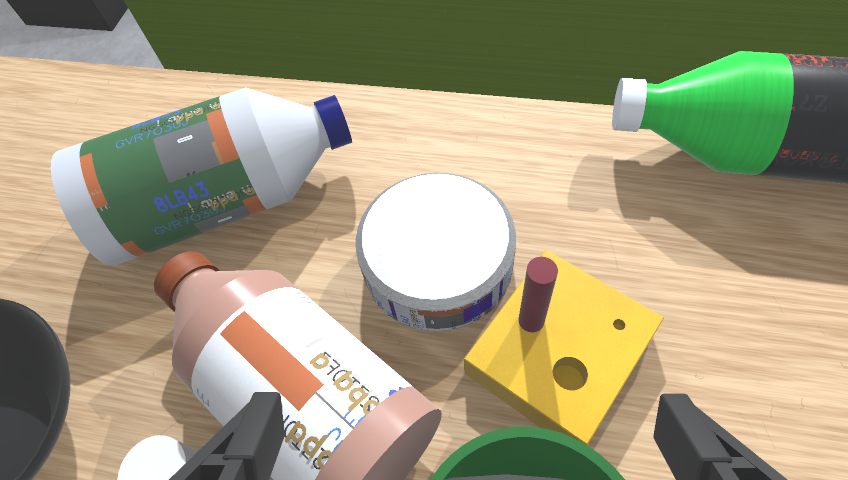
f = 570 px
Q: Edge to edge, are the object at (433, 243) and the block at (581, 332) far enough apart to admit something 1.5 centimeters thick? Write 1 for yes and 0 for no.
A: 0
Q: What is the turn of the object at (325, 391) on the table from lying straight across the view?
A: 41°
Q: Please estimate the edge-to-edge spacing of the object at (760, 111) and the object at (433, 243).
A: 8.5 centimeters
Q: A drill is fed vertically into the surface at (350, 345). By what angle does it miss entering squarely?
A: 55°
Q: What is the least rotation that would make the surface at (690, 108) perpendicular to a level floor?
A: 40°
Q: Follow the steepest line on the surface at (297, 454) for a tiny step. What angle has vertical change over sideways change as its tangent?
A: 34°
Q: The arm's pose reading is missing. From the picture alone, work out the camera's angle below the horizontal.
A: 59°
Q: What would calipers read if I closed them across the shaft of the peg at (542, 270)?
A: 1.3 centimeters
